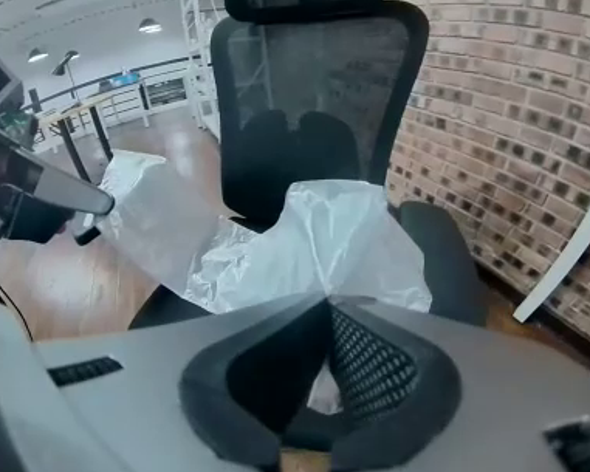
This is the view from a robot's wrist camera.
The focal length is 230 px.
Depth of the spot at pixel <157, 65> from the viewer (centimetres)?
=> The depth is 307.5 cm.
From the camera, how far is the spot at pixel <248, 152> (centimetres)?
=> About 53.9 cm.
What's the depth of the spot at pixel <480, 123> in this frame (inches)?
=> That's 23.1 in.
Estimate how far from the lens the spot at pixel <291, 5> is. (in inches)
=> It's about 12.7 in away.
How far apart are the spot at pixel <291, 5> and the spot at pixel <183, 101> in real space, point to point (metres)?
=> About 4.244 m, straight-line.
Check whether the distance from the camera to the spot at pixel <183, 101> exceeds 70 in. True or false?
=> true
